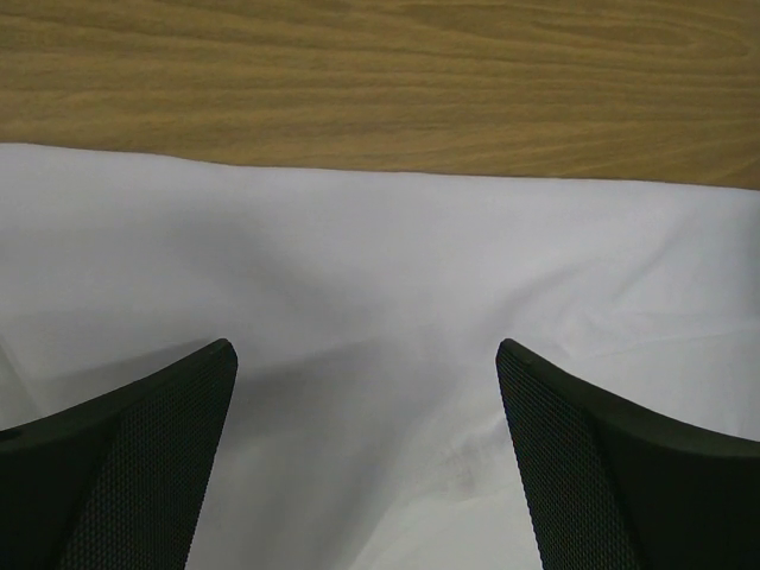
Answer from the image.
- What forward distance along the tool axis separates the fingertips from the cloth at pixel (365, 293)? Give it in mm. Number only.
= 38
